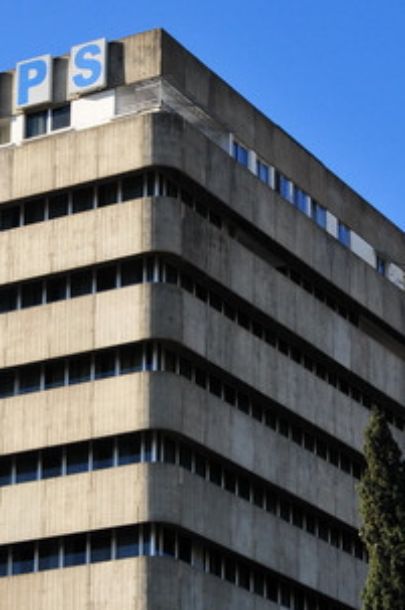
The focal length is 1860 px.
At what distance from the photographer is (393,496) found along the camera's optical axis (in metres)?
39.2

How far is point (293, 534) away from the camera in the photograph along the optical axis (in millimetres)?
67064

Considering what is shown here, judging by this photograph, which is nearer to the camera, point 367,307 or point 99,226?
point 99,226

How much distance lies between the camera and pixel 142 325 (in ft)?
201

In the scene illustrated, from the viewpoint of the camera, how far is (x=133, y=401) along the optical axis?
60.8 meters

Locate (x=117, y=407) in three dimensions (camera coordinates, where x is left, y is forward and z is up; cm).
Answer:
(278, 6103, -338)

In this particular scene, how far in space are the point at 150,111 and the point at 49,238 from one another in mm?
5685

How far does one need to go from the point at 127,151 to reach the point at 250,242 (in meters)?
7.61

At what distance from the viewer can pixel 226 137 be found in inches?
2706

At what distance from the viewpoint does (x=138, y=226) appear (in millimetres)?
62596

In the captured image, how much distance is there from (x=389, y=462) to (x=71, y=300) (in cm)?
2527

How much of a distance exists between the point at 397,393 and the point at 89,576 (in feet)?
69.7

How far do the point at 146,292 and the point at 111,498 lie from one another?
693 centimetres

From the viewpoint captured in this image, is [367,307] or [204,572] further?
[367,307]

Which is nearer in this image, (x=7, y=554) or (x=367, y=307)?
(x=7, y=554)

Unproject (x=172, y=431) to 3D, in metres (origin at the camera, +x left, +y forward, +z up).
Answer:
(0.99, 60.81, -4.16)

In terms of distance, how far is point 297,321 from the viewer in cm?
6956

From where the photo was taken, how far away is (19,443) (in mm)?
62460

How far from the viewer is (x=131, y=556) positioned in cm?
5980

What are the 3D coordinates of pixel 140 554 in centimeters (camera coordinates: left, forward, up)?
(202, 5981, -808)

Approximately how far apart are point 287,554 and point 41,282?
43.1 ft
